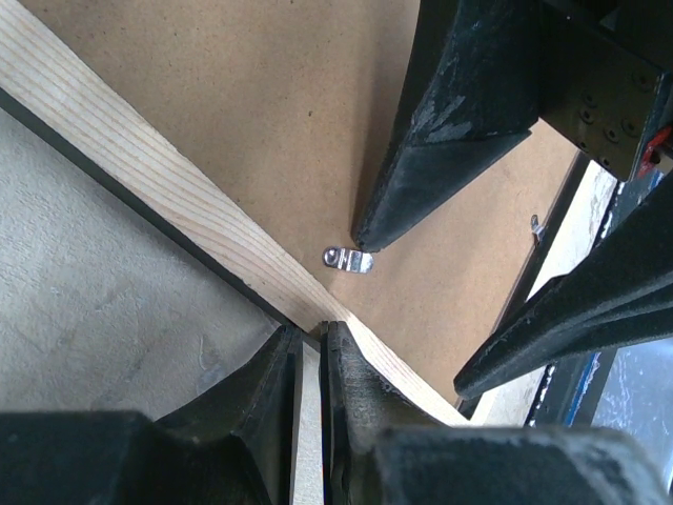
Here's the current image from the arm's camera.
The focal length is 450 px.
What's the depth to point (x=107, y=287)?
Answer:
Point (x=107, y=287) sits about 121 mm away.
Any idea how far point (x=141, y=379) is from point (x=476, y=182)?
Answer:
About 164 mm, straight-line.
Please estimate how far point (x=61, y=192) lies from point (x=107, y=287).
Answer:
It comes to 27 mm.
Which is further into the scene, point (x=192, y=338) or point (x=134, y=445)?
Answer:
Point (x=192, y=338), I'd say.
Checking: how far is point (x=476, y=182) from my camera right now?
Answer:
Roughly 213 mm.
